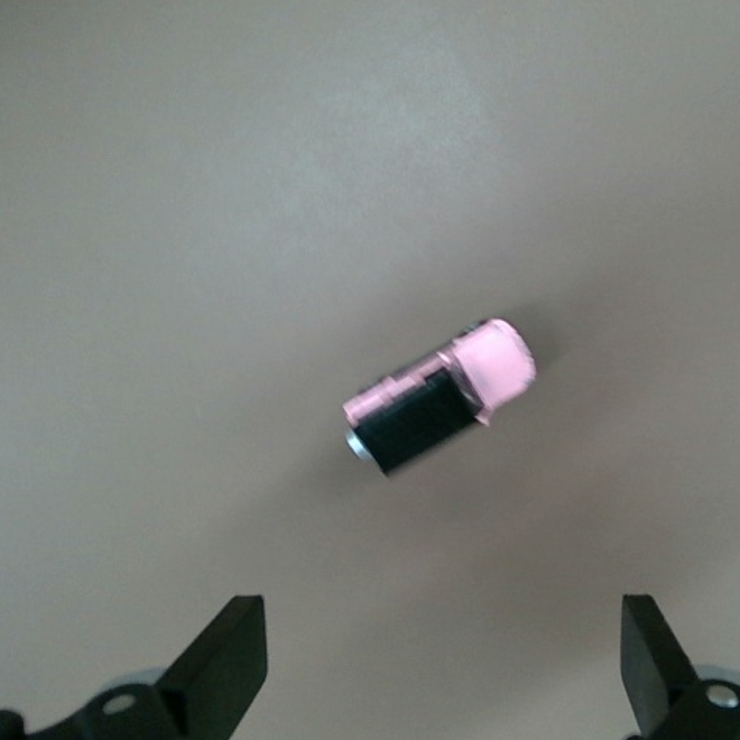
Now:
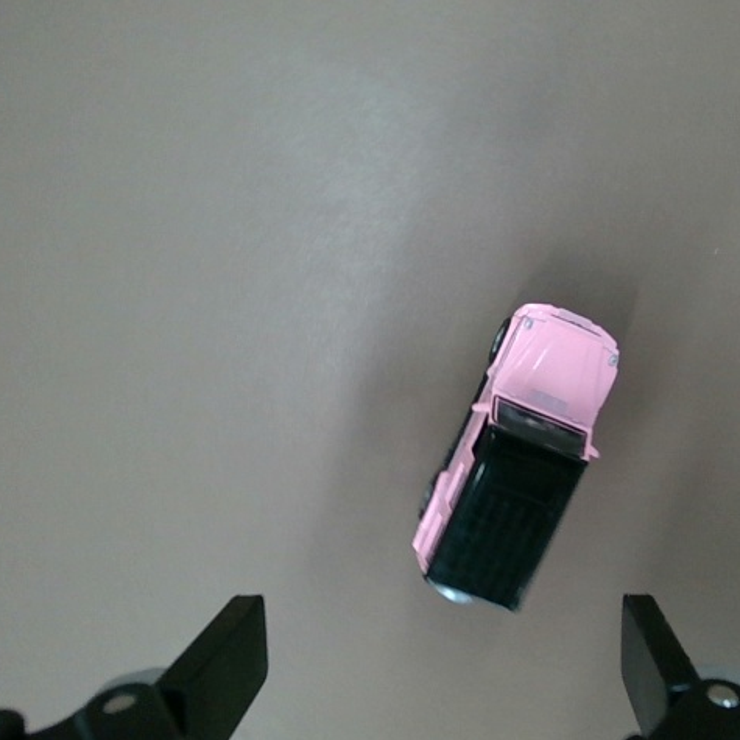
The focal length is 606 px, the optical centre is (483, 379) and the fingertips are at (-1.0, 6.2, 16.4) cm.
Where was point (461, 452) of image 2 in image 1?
[411, 372]
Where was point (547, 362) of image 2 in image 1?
[490, 355]
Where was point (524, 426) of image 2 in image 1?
[459, 378]
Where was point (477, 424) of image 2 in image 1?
[432, 363]
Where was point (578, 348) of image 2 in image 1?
[509, 357]
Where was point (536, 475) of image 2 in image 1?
[457, 408]
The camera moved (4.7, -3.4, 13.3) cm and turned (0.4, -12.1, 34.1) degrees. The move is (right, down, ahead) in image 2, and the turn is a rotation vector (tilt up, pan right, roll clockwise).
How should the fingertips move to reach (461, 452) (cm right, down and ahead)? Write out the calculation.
In image 1: (411, 372)
Lens distortion: small
With the camera's turn undone = (411, 372) rotated by (-0.4, 12.1, -34.1) degrees = (542, 380)
Parallax in x = 542 - 461 = 81 px
Pixels from centre = 542 - 483 = 59 px
Depth = (focal length * move right - pixels from centre * move ahead) / parallax = (606 * 4.7 - 59 * 13.3) / 81 = (2848.2 - 784.7) / 81 = 2063.5 / 81 = 25.5 cm
Right of the camera = (x - centre x) * depth / focal length = (461 - 483) * 25.5 / 606 = -0.9 cm
Down from the camera = (y - centre y) * depth / focal length = (452 - 379) * 25.5 / 606 = 3.1 cm
From the fingertips = (right, down, depth) - fingertips = (-0.9, 3.1, 25.5) - (-1.0, 6.2, 16.4) = (0.1, -3.1, 9.1) cm
If I closed now, would that point be between the fingertips? no
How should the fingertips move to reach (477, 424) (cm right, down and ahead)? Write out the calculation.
In image 1: (432, 363)
Lens distortion: small
With the camera's turn undone = (432, 363) rotated by (-0.4, 12.1, -34.1) degrees = (554, 361)
Parallax in x = 554 - 477 = 77 px
Pixels from centre = 554 - 483 = 71 px
Depth = (focal length * move right - pixels from centre * move ahead) / parallax = (606 * 4.7 - 71 * 13.3) / 77 = (2848.2 - 944.3) / 77 = 1903.9 / 77 = 24.7 cm
Right of the camera = (x - centre x) * depth / focal length = (477 - 483) * 24.7 / 606 = -0.2 cm
Down from the camera = (y - centre y) * depth / focal length = (424 - 379) * 24.7 / 606 = 1.8 cm
From the fingertips = (right, down, depth) - fingertips = (-0.2, 1.8, 24.7) - (-1.0, 6.2, 16.4) = (0.8, -4.4, 8.3) cm
If I closed now, would that point be between the fingertips? no
